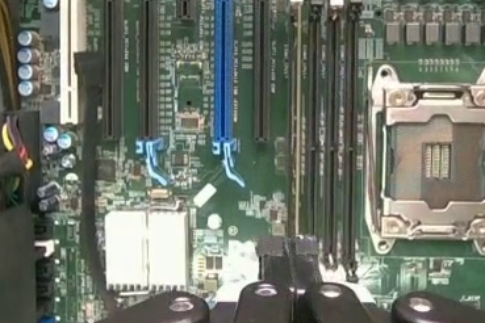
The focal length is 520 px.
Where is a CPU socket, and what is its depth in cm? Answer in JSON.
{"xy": [437, 145], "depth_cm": 28.0}
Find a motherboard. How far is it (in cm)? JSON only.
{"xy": [314, 55], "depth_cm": 28.0}
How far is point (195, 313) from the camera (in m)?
0.097
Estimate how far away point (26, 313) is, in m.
0.258
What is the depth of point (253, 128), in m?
0.283
